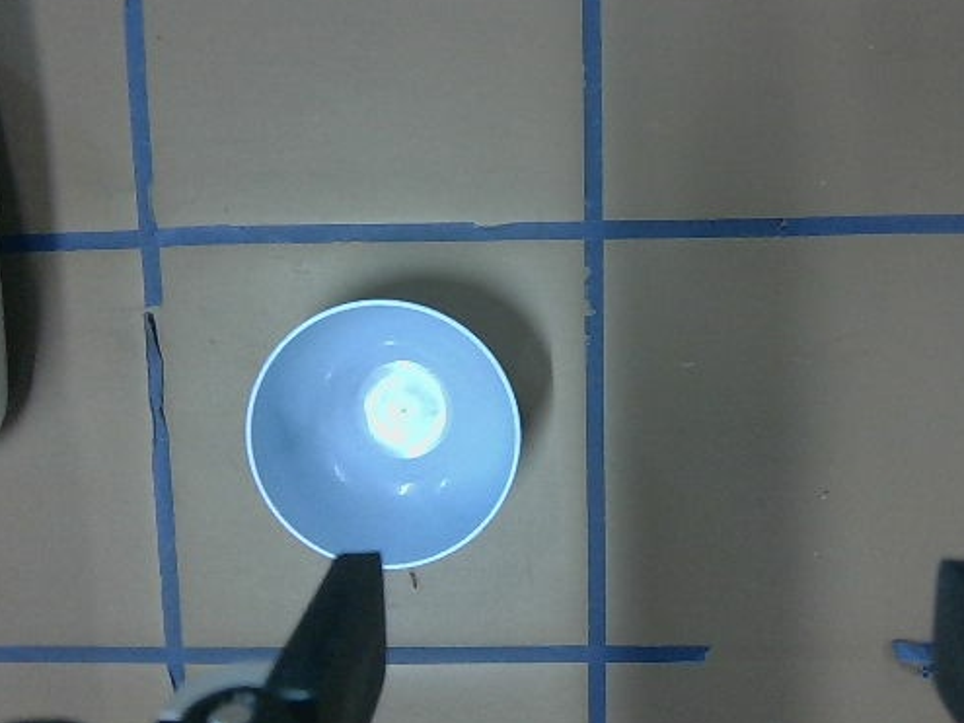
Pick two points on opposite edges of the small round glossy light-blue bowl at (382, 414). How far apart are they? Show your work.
True size ≈ 13.7 cm
Edges: (248, 405), (517, 459)
Size in the image = √((517 - 248)² + (459 - 405)²) = 274 px
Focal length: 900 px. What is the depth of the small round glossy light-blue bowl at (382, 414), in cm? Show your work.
Distance = focal length · true size / size in the image = 900 · 13.7 / 274 = 45.0 cm
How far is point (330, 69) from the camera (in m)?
0.477
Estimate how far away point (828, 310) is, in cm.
48.5
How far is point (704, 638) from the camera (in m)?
0.510
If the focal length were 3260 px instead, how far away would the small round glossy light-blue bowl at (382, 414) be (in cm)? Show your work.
Distance = focal length · true size / size in the image = 3260 · 13.7 / 274 = 163.0 cm
